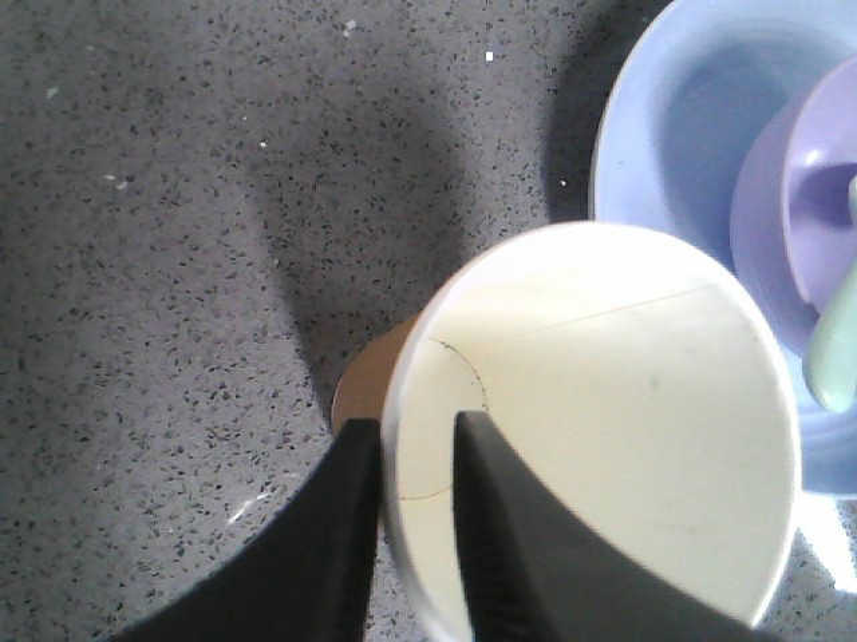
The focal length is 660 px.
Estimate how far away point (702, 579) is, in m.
0.13
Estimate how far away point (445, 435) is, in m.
0.23
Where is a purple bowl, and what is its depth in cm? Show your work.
Pixel: (771, 226)
Edges: (793, 99), (793, 349)
Size in the image = 349 − 99 = 250 px
Actual size ≈ 9.2 cm
Depth = focal length × actual size / size in the image = 660 × 9.2 / 250 = 24.3 cm
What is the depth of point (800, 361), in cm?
27.1
